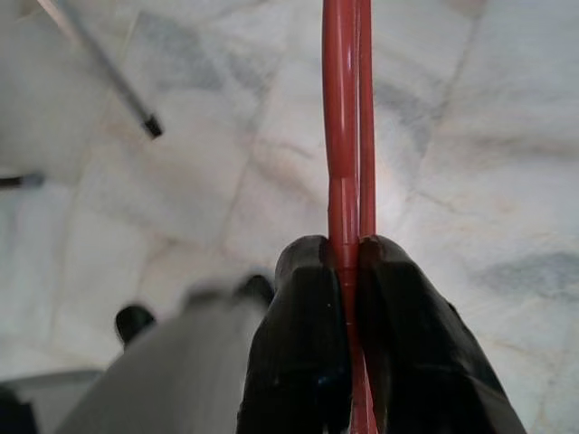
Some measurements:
Find how much deeper pixel (273, 19) is than pixel (353, 63) in this image.
A: 35.6 in
B: 58.6 in
C: 13.2 in
D: 21.7 in
D
camera to pixel (486, 160) distance pls
A: 87.1 in
B: 164.3 in
C: 46.2 in
D: 24.5 in
D
What's the distance between pixel (273, 19) and pixel (510, 269)?
A: 23.2 in
B: 49.4 in
A
what is distance between pixel (555, 297) and pixel (434, 178)
A: 11.2 in
B: 5.1 in
A
